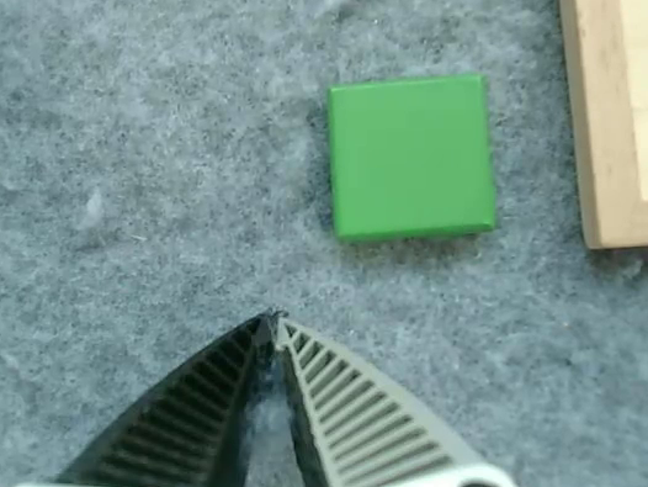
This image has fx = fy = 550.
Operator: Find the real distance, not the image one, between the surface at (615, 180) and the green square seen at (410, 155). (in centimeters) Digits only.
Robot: 4.3
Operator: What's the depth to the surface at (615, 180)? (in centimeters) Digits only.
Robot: 12.0
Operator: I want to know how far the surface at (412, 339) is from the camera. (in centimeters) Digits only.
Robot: 12.9
